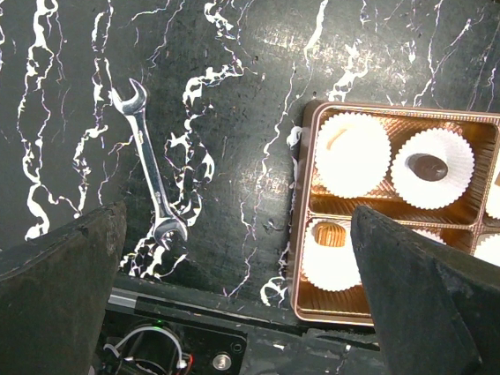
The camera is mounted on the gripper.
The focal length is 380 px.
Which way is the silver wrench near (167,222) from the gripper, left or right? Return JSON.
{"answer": "left"}
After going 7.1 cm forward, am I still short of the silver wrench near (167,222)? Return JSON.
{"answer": true}
